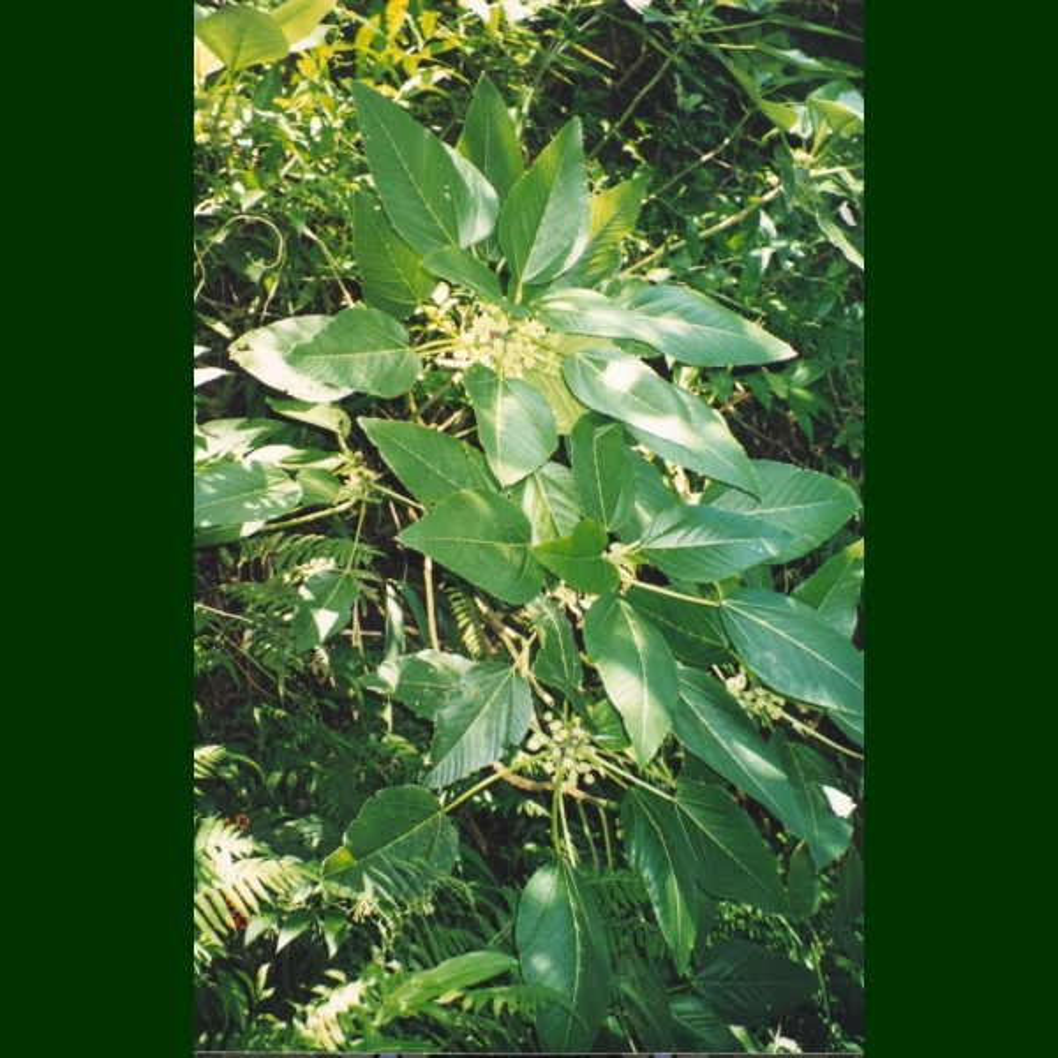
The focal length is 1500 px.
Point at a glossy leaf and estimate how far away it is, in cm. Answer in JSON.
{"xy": [565, 954], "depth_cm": 120.2}
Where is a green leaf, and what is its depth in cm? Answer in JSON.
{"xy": [658, 415], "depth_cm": 118.6}
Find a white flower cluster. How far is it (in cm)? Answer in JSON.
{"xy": [499, 342], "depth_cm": 123.1}
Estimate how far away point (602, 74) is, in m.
1.34
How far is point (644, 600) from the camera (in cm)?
123.3
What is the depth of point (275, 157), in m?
1.23
